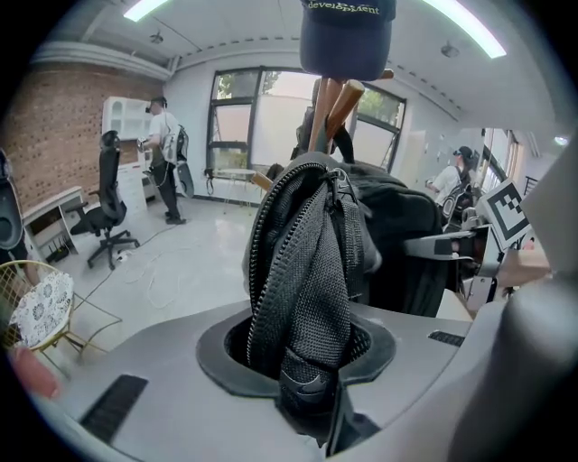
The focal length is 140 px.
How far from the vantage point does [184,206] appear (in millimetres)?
2011

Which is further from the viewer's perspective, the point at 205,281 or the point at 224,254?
the point at 224,254

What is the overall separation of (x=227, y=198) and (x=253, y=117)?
1.490 m

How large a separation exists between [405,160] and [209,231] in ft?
10.219

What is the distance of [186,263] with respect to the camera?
103.3 centimetres

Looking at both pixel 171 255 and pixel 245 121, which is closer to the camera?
pixel 171 255

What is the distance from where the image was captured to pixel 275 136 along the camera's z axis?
2.065 meters

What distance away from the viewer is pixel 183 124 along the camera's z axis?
1757mm

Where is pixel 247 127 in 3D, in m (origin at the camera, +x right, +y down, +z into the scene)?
(-0.800, -1.835, 2.015)

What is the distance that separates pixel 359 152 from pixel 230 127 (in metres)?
2.359

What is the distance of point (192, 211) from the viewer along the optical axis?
6.202 ft

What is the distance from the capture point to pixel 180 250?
114.9 cm

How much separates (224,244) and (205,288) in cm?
55.2

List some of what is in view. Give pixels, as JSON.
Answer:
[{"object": "backpack", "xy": [302, 272]}]

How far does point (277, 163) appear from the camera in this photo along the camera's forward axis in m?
2.205

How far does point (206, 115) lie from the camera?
1767mm

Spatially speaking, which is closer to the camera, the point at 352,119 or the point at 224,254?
the point at 224,254

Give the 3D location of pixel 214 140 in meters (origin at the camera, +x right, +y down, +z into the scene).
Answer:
(-1.474, -1.727, 2.107)
